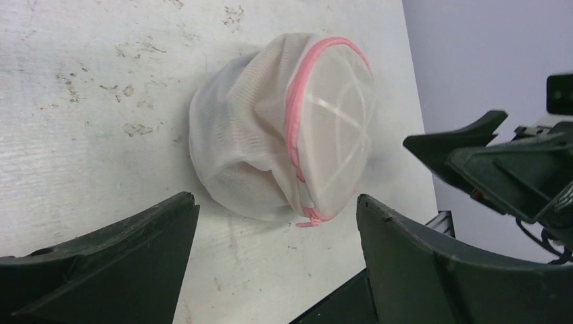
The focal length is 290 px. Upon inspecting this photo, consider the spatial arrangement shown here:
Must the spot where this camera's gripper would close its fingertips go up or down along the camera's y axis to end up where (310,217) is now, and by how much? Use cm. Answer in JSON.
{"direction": "down", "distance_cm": 2.5}

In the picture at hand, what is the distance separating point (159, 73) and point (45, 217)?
141 mm

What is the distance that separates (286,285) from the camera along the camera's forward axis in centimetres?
33.3

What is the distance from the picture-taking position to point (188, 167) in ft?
0.871

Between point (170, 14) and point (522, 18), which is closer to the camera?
point (170, 14)

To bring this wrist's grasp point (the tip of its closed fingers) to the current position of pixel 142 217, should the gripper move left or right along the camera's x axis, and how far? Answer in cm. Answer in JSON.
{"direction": "left", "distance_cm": 4.7}

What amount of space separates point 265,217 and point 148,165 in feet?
0.356

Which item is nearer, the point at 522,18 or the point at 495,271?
the point at 495,271

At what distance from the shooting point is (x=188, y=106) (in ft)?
0.894

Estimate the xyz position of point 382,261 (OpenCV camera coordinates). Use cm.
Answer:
(3.6, 3.5, 10.7)

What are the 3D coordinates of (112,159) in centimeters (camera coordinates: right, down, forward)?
(-13.3, -0.5, 22.3)

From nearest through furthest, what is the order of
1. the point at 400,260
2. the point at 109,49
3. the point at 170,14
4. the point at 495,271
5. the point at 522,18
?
the point at 495,271 < the point at 400,260 < the point at 109,49 < the point at 170,14 < the point at 522,18

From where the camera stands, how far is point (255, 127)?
21.3cm

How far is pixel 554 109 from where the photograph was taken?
0.969 feet

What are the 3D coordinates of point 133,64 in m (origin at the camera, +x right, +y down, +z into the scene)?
(-0.127, -0.085, 0.242)

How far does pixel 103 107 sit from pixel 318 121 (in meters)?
0.165

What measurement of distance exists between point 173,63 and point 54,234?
16.7 cm

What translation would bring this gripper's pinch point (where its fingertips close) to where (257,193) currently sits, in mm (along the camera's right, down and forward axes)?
(-17, 5, 83)

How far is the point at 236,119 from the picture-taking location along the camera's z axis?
0.695ft

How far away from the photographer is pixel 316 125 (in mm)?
204

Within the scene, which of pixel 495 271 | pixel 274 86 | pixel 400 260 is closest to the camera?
pixel 495 271

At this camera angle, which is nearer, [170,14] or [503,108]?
[170,14]

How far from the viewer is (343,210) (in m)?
0.426

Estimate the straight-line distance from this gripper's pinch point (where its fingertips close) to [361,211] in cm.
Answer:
4.3

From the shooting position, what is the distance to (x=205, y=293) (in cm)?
26.3

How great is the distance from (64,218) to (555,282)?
247mm

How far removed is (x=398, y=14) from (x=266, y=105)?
0.606m
